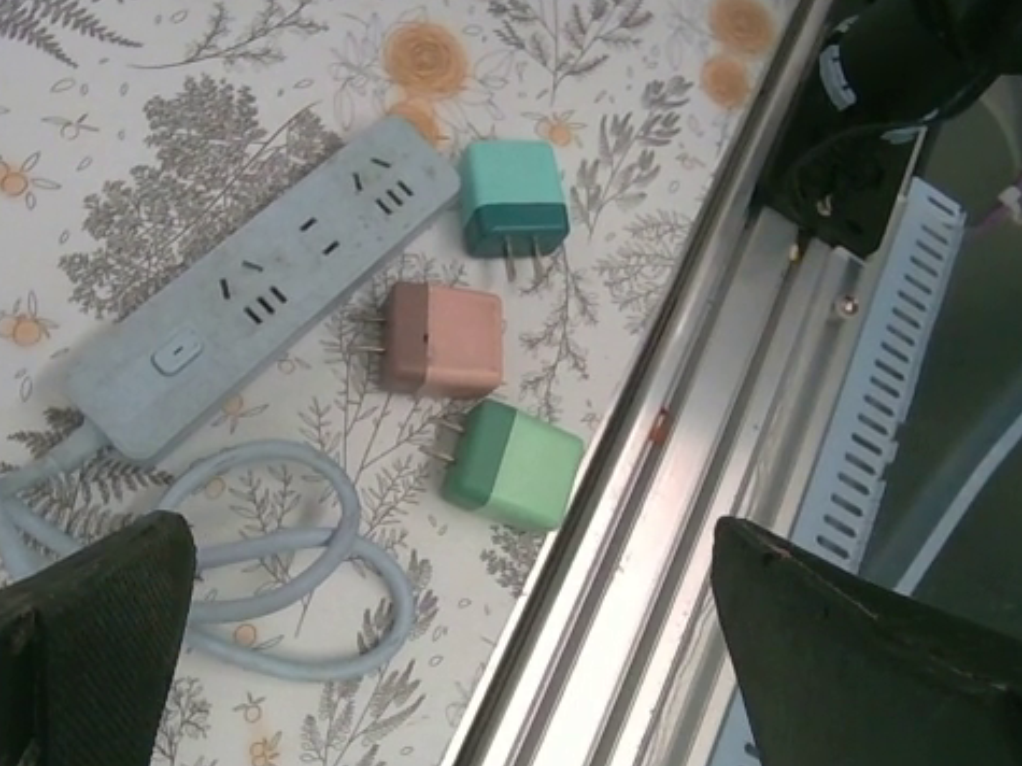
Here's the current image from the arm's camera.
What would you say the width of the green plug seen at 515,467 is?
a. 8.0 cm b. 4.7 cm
b
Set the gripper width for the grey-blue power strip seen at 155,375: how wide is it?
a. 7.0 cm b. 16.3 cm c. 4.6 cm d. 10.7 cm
c
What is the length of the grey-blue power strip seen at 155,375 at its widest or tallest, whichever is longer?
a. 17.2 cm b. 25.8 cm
a
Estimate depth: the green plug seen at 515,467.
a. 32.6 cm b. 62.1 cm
a
